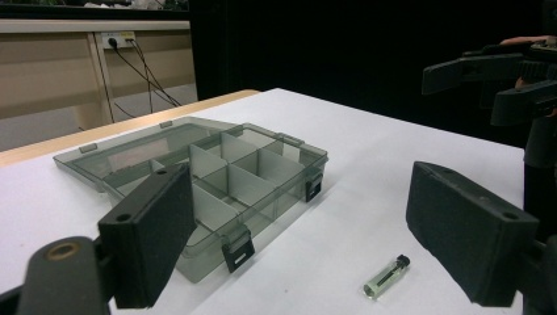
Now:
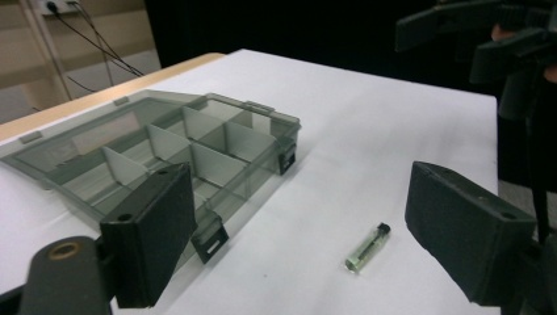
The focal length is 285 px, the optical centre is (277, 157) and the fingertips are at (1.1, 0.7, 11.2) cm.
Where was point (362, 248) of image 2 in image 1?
[381, 276]
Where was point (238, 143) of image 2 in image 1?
[269, 169]
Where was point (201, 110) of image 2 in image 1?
[238, 137]
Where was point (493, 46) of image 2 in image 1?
[512, 93]
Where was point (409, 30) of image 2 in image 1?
[435, 76]
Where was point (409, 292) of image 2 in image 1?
out of view
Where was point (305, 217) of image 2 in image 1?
[327, 242]
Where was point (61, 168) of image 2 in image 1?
[112, 175]
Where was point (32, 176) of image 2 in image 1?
[90, 179]
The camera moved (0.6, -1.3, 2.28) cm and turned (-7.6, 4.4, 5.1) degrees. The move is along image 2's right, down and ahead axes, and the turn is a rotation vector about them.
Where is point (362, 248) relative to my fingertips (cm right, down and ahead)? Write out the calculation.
In image 1: (381, 276)
Lens distortion: small
Without the rotation = (381, 276) rotated by (7.6, -4.4, -5.1) degrees = (361, 223)
Disparity in y = 223 - 248 = -25 px
Pixels from centre = 223 - 157 = 66 px
Depth = (focal length × move down - pixels from centre × move ahead) / disparity = (285 × (-1.3) - 66 × 2.28) / (-25) = (-370.5 - 150.48) / (-25) = -520.98 / (-25) = 20.8 cm
Right of the camera = (x - centre x) × depth / focal length = (362 - 277) × 20.8 / 285 = 6.2 cm
Down from the camera = (y - centre y) × depth / focal length = (248 - 157) × 20.8 / 285 = 6.6 cm
Offset = (right, down, depth) - fingertips = (6.2, 6.6, 20.8) - (1.1, 0.7, 11.2) = (5.1, 5.9, 9.6) cm
Would closing now pinch that exact spot? no
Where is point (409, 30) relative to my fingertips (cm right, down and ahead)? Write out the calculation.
In image 1: (435, 76)
Lens distortion: small
Without the rotation = (435, 76) rotated by (7.6, -4.4, -5.1) degrees = (405, 24)
Disparity in y = 24 - 30 = -6 px, too small to triangulate
Estimated depth ≈ 23.1 cm
Right of the camera = (x - centre x) × depth / focal length = (409 - 277) × 23.1 / 285 = 10.7 cm
Down from the camera = (y - centre y) × depth / focal length = (30 - 157) × 23.1 / 285 = -10.3 cm
Offset = (right, down, depth) - fingertips = (10.7, -10.3, 23.1) - (1.1, 0.7, 11.2) = (9.6, -11.0, 11.9) cm
Would closing now pinch that exact spot? no
